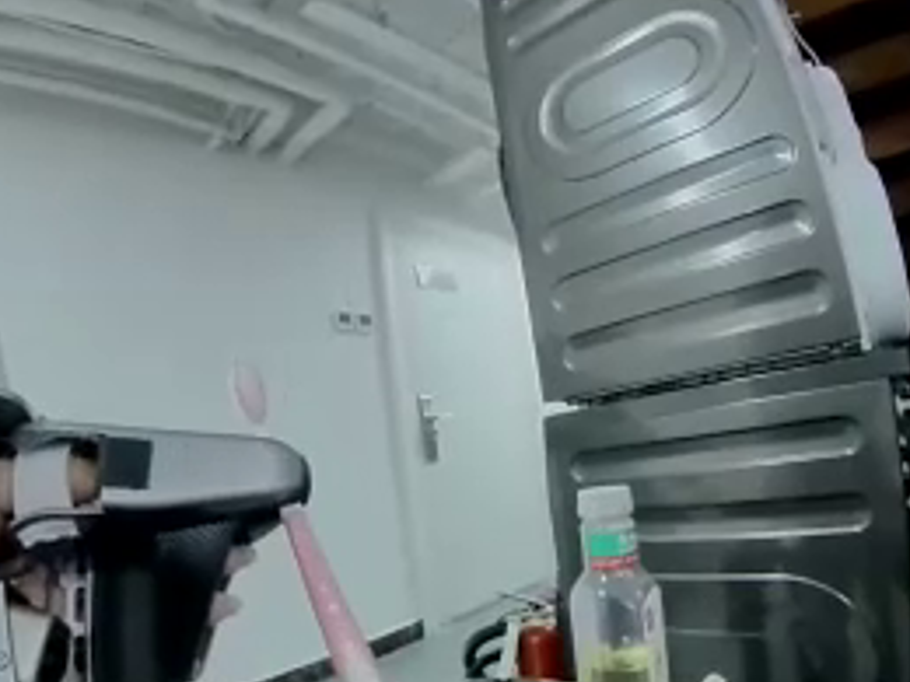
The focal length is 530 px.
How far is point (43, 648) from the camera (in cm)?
14.7
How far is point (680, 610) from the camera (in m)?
0.701
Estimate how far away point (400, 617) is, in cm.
226.4
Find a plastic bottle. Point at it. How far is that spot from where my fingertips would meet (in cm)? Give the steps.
Where the fingertips would meet: at (474, 661), depth ≈ 10.7 cm
Plastic bottle: at (614, 603), depth ≈ 37.0 cm
Ahead = object depth - fingertip depth = 37.0 - 10.7 = 26.3 cm
Right of the fingertips ≈ 8.5 cm
Down from the fingertips ≈ 8.6 cm
Total distance = √(ahead² + right² + down²) = √(26.3² + 8.5² + 8.6²) = 28.9 cm
